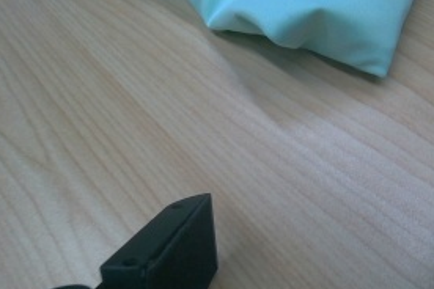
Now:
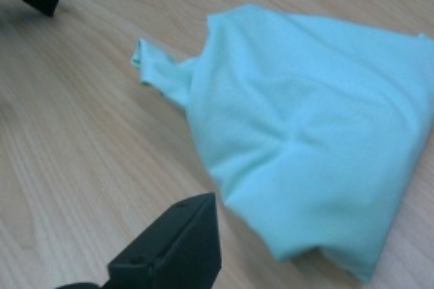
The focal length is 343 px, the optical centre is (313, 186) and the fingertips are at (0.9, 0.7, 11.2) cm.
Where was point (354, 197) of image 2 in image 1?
out of view
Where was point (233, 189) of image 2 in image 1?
[216, 3]
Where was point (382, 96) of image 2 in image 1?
out of view
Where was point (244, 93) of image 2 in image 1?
out of view
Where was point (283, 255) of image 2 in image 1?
[280, 29]
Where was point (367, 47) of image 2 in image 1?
out of view
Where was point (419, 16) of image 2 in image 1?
out of view
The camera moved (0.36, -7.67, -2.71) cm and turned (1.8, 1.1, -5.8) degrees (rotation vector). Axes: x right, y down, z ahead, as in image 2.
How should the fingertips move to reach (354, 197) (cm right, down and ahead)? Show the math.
In image 1: out of view, so can't triangulate
Estimated depth ≈ 15.2 cm
Right of the camera = (x - centre x) × depth / focal length = (354 - 313) × 15.2 / 343 = 1.8 cm
Down from the camera = (y - centre y) × depth / focal length = (197 - 186) × 15.2 / 343 = 0.5 cm
Offset = (right, down, depth) - fingertips = (1.8, 0.5, 15.2) - (0.9, 0.7, 11.2) = (0.9, -0.2, 4.0) cm
Is that point where the fingertips would close? no
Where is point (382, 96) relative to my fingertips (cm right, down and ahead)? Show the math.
In image 1: out of view, so can't triangulate
Estimated depth ≈ 18.9 cm
Right of the camera = (x - centre x) × depth / focal length = (382 - 313) × 18.9 / 343 = 3.8 cm
Down from the camera = (y - centre y) × depth / focal length = (96 - 186) × 18.9 / 343 = -5.0 cm
Offset = (right, down, depth) - fingertips = (3.8, -5.0, 18.9) - (0.9, 0.7, 11.2) = (2.9, -5.7, 7.7) cm
Is that point where the fingertips would close? no
